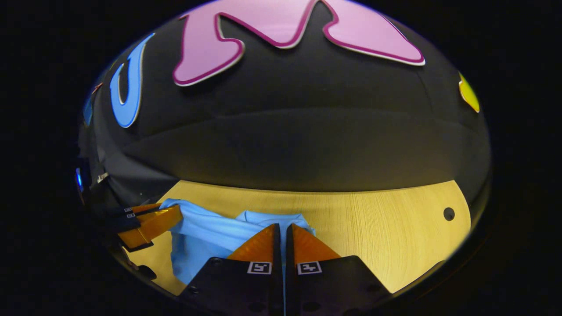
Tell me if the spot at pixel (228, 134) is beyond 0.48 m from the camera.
no
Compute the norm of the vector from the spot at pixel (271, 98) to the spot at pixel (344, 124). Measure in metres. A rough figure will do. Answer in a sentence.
A straight line from the spot at pixel (271, 98) to the spot at pixel (344, 124) would be 0.10 m long.
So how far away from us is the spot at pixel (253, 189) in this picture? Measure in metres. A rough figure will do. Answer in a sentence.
The camera is separated from the spot at pixel (253, 189) by 0.39 m.
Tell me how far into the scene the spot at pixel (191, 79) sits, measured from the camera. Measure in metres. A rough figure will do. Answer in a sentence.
The picture puts the spot at pixel (191, 79) at a depth of 0.13 m.
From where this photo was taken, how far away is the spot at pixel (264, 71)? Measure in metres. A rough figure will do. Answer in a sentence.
The distance between the lens and the spot at pixel (264, 71) is 0.13 m.
